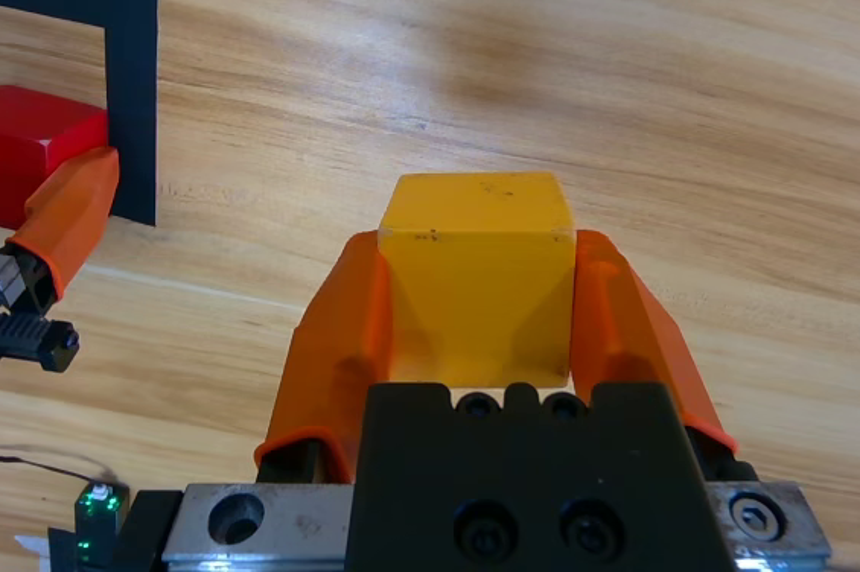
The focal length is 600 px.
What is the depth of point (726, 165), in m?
0.24
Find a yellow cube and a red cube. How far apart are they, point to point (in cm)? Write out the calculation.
Yellow cube: at (475, 245), depth ≈ 12.4 cm
Red cube: at (25, 131), depth ≈ 20.8 cm
Gap in the image plane ≈ 16.0 cm
Depth gap = 20.8 - 12.4 = 8.4 cm
Total distance = √(gap in the image plane² + depth gap²) = √(16.0² + 8.4²) = 18.1 cm
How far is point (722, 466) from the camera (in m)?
0.09
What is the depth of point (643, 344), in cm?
10.1
